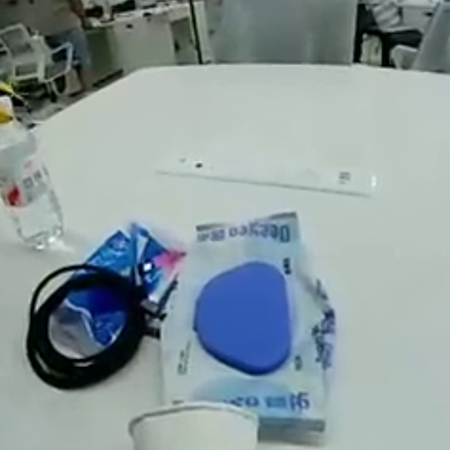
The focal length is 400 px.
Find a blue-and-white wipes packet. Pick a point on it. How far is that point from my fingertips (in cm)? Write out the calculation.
Where the fingertips would meet: pixel (244, 372), depth ≈ 12.8 cm
Blue-and-white wipes packet: pixel (247, 318), depth ≈ 32.5 cm
Ahead = object depth − fingertip depth = 32.5 − 12.8 = 19.7 cm
Right of the fingertips ≈ 1.9 cm
Down from the fingertips ≈ 3.6 cm
Straight-line distance = √(ahead² + right² + down²) = √(19.7² + 1.9² + 3.6²) = 20.1 cm
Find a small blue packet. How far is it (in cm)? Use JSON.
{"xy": [128, 255], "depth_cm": 41.6}
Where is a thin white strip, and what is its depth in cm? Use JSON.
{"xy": [266, 173], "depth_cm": 54.6}
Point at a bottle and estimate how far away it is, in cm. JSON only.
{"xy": [27, 194], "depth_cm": 40.1}
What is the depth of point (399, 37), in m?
2.227
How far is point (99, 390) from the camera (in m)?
0.292
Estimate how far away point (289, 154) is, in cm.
58.4
